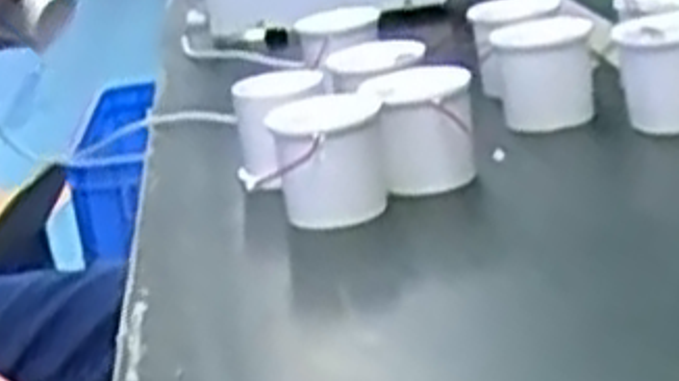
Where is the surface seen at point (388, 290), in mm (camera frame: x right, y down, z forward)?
(20, 42, 581)

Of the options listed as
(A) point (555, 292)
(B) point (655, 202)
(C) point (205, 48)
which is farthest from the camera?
(C) point (205, 48)

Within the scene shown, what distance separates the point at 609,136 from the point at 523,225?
14.9 cm

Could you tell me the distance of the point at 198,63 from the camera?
3.653ft

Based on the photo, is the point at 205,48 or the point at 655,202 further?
the point at 205,48

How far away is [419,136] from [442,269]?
0.387ft

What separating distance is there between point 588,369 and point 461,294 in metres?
0.08

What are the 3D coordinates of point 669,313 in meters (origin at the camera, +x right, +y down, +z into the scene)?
(0.125, 0.046, 0.530)

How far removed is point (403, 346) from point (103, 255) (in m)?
1.01

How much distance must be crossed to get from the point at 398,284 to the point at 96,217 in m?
0.98

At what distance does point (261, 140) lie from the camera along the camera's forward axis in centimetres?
69.0

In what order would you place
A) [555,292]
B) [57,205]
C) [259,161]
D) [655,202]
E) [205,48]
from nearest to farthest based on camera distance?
[555,292]
[655,202]
[259,161]
[205,48]
[57,205]

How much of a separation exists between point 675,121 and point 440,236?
188mm

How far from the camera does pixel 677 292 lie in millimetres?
544

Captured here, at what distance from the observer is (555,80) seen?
30.73 inches

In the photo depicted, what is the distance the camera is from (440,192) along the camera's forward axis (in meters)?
0.69

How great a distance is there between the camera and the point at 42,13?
94.5 centimetres

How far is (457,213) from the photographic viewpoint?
669 millimetres

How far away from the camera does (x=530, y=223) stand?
0.64 m

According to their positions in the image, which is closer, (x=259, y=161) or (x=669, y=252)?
(x=669, y=252)

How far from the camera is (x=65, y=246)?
159.9 centimetres

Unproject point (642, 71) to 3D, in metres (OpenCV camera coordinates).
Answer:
(0.163, -0.064, 0.746)
